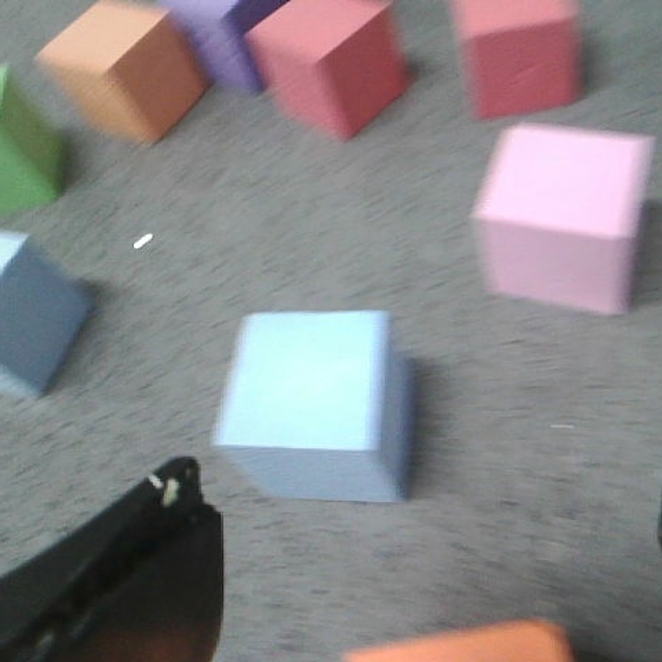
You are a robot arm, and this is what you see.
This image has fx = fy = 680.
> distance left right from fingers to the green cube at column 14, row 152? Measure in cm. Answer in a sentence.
For the fingers to line up with the green cube at column 14, row 152, the hand should shift 24.4cm left.
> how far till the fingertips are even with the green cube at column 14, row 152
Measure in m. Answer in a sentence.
Measured along the approach axis, the fingertips are short of the green cube at column 14, row 152 by 0.309m.
